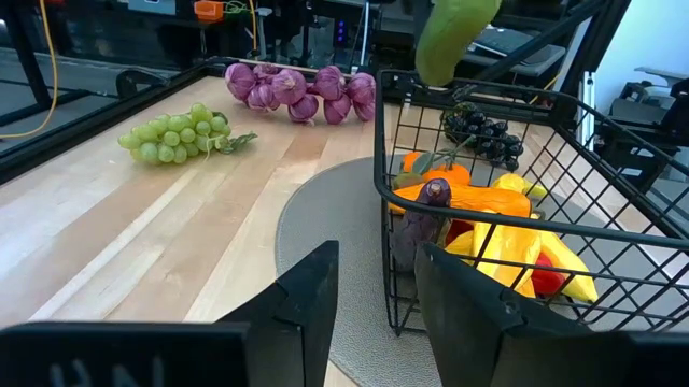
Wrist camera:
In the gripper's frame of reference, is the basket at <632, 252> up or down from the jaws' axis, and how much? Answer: 4.7in down
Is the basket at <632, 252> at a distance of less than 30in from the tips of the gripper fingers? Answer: Yes
